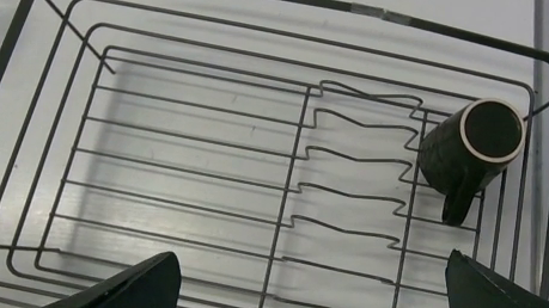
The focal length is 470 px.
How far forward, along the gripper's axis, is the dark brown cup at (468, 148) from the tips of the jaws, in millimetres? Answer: Roughly 166 millimetres ahead of the tips.
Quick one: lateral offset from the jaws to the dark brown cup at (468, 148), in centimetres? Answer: 10.4 centimetres right.
